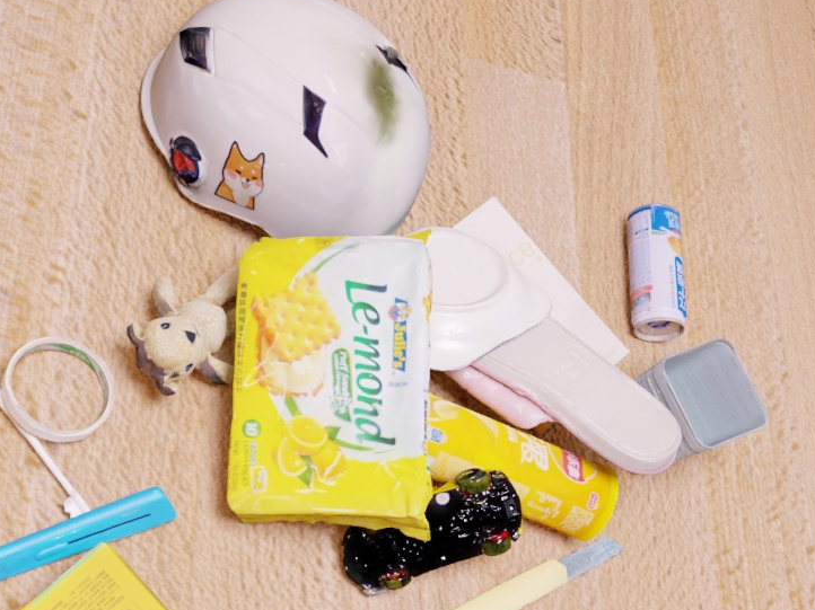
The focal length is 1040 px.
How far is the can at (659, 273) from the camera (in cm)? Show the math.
Edge pixels: (651, 204), (659, 341)
Physical span ≈ 13.9 cm
Span in the image = √((659 − 651)² + (341 − 204)²) = 137 px
Distance = focal length × physical span ÷ span in the image = 1040 × 13.9 ÷ 137 = 105.5 cm
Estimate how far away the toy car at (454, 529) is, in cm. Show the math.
Edge pixels: (342, 560), (520, 499)
Physical span ≈ 15.3 cm
Span in the image = √((520 − 342)² + (560 − 499)²) = 188 px
Distance = focal length × physical span ÷ span in the image = 1040 × 15.3 ÷ 188 = 84.6 cm
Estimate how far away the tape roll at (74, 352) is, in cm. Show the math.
Edge pixels: (1, 389), (113, 389)
Physical span ≈ 8.7 cm
Span in the image = 113 − 1 = 112 px
Distance = focal length × physical span ÷ span in the image = 1040 × 8.7 ÷ 112 = 80.8 cm
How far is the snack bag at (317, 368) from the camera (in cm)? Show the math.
Edge pixels: (331, 239), (331, 524)
Physical span ≈ 22.6 cm
Span in the image = 524 − 239 = 285 px
Distance = focal length × physical span ÷ span in the image = 1040 × 22.6 ÷ 285 = 82.5 cm
